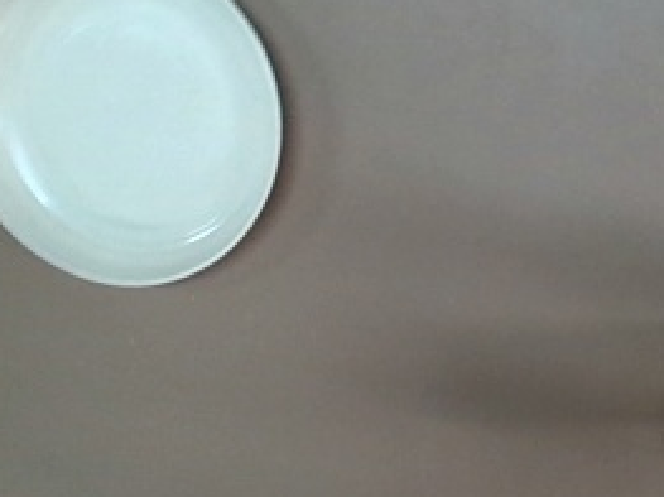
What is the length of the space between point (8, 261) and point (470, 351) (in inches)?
11.95

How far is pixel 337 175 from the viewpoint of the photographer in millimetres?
605

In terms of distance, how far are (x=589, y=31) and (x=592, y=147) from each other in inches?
2.59

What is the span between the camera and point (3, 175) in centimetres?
64.7

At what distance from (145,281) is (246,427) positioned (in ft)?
0.379

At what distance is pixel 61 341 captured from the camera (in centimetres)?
67.9

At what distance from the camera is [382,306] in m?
0.613

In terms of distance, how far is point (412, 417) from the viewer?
622mm

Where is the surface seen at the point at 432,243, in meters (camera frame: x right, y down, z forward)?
(0.062, -0.003, 0.596)

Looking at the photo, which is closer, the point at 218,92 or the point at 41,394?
the point at 218,92

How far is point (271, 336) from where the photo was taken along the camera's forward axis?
0.638m

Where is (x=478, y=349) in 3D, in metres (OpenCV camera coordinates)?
(0.091, 0.063, 0.601)

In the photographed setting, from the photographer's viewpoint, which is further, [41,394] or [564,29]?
[41,394]

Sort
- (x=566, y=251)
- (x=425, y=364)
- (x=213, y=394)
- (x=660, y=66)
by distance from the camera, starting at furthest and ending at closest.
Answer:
(x=213, y=394), (x=425, y=364), (x=566, y=251), (x=660, y=66)

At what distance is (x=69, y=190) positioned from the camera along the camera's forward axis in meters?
0.648

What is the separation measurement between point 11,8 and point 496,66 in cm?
28.4

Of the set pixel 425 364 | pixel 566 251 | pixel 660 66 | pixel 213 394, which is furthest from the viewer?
pixel 213 394

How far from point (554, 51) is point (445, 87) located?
0.218ft

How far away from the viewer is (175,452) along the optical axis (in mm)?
673

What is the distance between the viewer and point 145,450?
2.227 feet

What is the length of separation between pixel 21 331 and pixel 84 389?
55 mm

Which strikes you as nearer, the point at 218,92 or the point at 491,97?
the point at 491,97

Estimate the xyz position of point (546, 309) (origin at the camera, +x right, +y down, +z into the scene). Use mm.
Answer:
(130, 37, 584)
